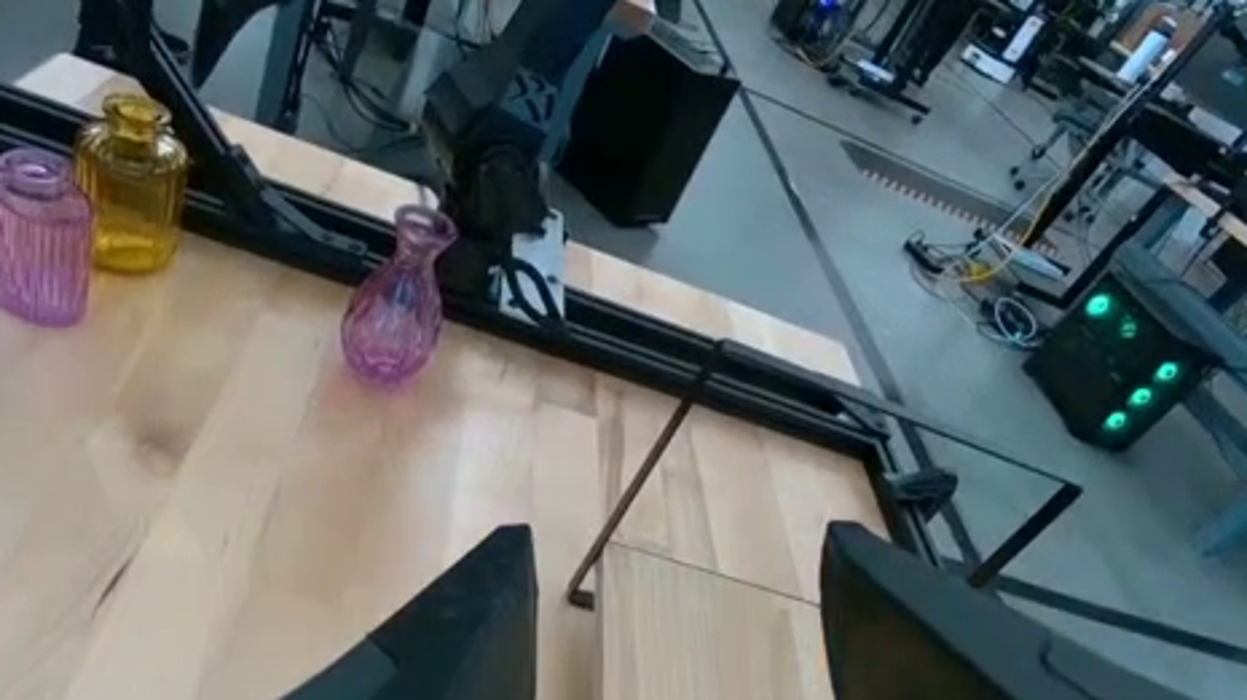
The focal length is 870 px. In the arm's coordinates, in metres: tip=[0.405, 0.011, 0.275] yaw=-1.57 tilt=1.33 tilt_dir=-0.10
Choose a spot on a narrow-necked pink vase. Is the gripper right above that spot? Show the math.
Narrow-necked pink vase: at (398, 307)
Spot straight below the gripper: below the image
Gap right in the image ~ -0.052 m
Gap up in the image ~ 0.394 m
Image right, in the arm's axes = (cos(yaw), sin(yaw)) = (cos(-1.57), sin(-1.57)) = (0.001, -1.000)
Image up, in the arm's axes = (-sin(yaw), cos(yaw)) = (1.000, 0.001)
Move = gap right * image right + gap up * image up = -0.052 * (0.001, -1.000) + 0.394 * (1.000, 0.001) = (0.394, 0.052) m
Target = tip + move = (0.405, 0.011) + (0.394, 0.052) = (0.799, 0.063) m
Length of the move = sqrt(0.394**2 + 0.052**2) = 0.397 m
Lined up (within 0.02 m)? 0.397 >= 0.02, so no
